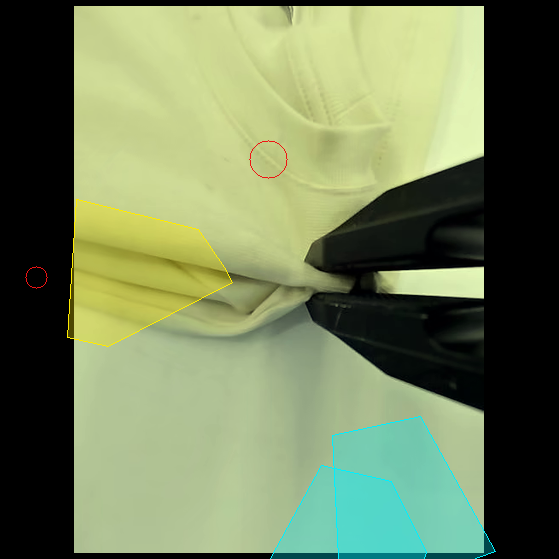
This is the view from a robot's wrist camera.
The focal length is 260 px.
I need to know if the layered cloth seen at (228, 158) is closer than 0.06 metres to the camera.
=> no
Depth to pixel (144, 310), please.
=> approximately 0.087 metres
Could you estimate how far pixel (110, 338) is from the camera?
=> approximately 0.085 metres
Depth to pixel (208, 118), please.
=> approximately 0.096 metres
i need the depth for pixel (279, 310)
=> approximately 0.085 metres
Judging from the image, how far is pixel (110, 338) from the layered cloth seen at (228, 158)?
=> approximately 0.073 metres
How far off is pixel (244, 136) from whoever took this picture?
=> approximately 0.096 metres
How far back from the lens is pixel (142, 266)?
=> approximately 0.087 metres
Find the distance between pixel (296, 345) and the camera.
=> approximately 0.088 metres
